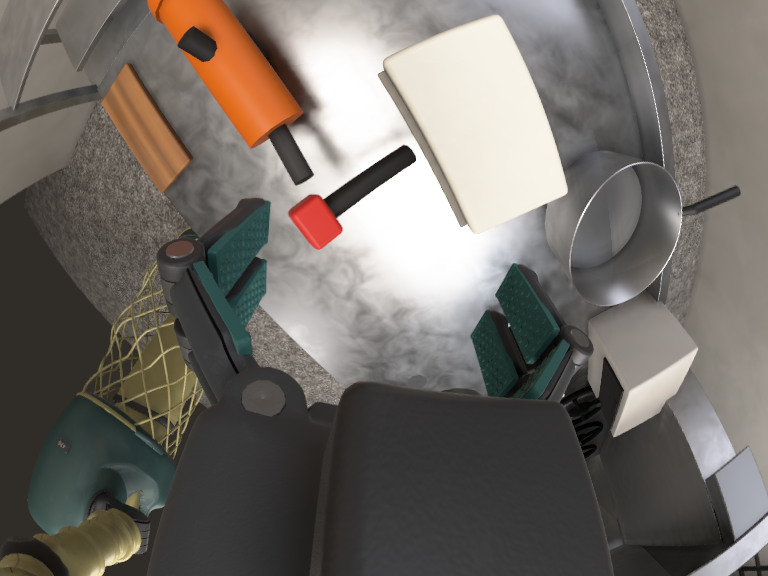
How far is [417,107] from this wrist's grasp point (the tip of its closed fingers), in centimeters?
21.4

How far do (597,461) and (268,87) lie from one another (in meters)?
2.414

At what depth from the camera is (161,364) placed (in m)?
0.933

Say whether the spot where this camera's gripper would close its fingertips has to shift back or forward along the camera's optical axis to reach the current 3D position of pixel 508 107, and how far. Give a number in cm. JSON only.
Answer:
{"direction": "forward", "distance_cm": 10.9}

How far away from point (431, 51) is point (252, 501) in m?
0.327

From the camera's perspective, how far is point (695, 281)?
4.825 ft

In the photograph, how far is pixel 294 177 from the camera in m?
0.299

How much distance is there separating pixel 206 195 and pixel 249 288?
429mm

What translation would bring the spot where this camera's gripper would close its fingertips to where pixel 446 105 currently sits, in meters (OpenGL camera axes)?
(0.063, 0.179, -0.114)

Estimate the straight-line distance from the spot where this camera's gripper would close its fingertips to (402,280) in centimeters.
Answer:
39.0

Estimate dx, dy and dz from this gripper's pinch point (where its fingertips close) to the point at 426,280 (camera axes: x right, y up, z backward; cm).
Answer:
(7.6, 0.8, -38.7)

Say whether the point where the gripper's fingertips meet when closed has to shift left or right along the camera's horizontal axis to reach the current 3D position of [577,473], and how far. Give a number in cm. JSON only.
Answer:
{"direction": "right", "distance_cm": 2.2}

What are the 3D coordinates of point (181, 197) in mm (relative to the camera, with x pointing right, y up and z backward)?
(-367, 164, -423)

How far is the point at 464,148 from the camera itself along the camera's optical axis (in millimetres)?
277

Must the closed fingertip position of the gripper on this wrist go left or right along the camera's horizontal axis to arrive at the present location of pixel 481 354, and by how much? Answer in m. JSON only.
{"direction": "right", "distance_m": 0.050}

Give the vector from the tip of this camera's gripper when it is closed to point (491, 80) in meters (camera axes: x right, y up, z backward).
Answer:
(0.109, 0.205, -0.094)

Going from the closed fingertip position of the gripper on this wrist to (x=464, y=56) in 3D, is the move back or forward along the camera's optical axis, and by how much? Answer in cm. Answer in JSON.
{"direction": "forward", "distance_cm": 8.1}

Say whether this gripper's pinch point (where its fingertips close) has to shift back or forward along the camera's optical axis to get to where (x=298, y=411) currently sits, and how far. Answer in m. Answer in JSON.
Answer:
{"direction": "back", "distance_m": 0.089}

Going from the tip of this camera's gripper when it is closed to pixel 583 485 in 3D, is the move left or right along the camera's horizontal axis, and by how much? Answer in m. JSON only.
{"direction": "right", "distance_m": 0.023}

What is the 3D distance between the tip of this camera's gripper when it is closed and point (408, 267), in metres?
0.375
